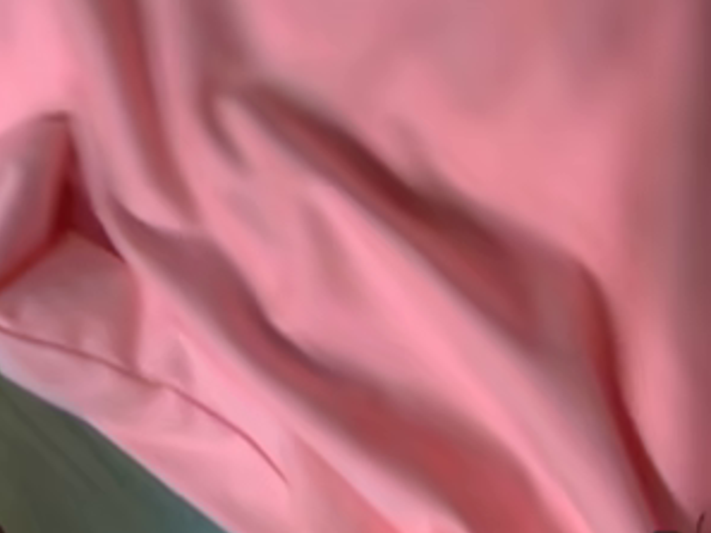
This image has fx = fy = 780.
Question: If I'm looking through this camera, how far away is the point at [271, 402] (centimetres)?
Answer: I'd say 22.1 cm.

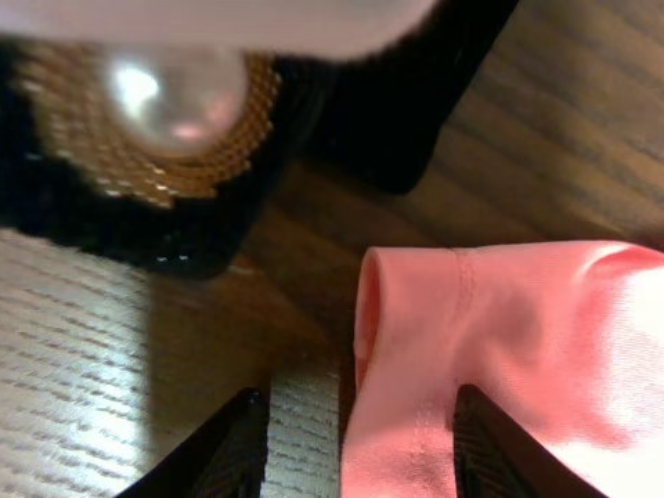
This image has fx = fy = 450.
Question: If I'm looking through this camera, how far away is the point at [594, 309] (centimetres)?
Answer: I'd say 10.2 cm.

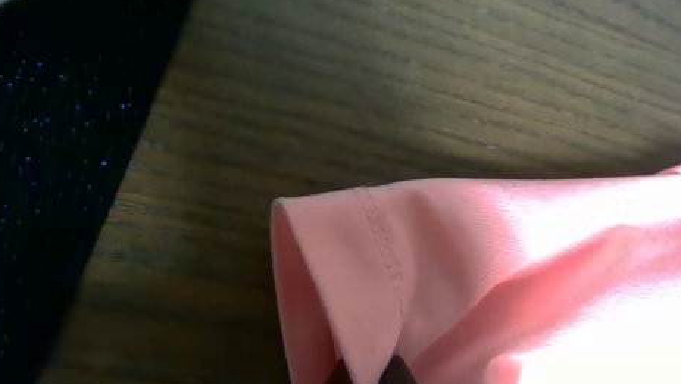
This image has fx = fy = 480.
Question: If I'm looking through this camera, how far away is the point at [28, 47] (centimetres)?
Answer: I'd say 10.0 cm.

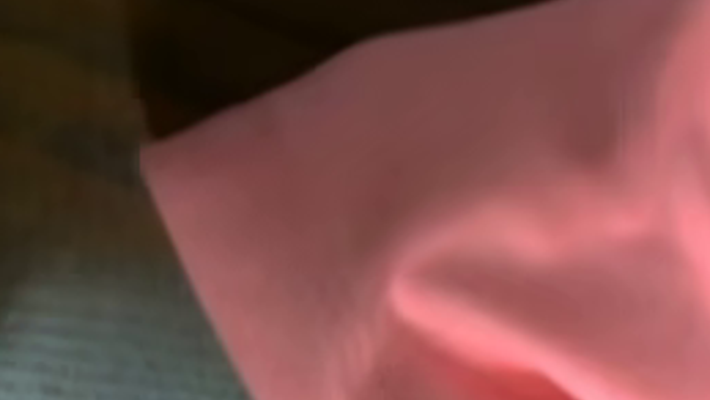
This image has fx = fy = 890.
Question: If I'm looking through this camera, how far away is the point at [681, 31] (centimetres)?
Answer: I'd say 14.6 cm.

